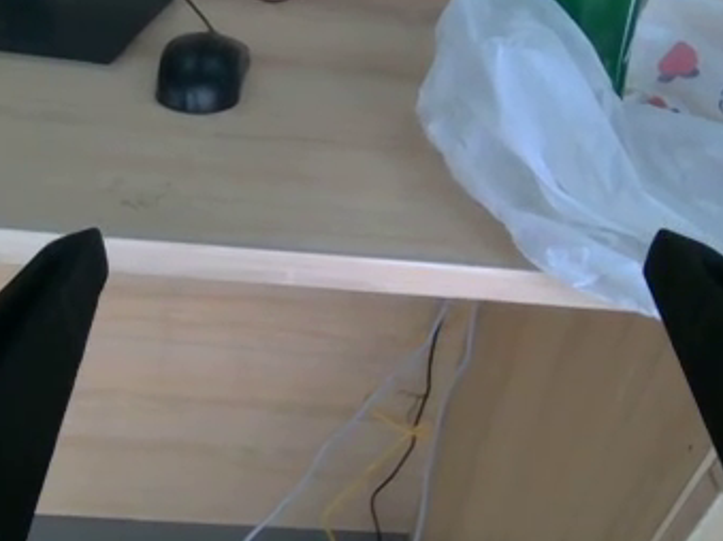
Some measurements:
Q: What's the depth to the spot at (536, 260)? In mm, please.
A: Somewhere near 276 mm.
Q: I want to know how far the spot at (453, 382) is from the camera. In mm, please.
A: The spot at (453, 382) sits about 859 mm away.
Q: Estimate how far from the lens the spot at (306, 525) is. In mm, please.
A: The camera is 1076 mm from the spot at (306, 525).
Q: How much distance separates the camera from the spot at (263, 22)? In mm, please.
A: The camera is 509 mm from the spot at (263, 22).
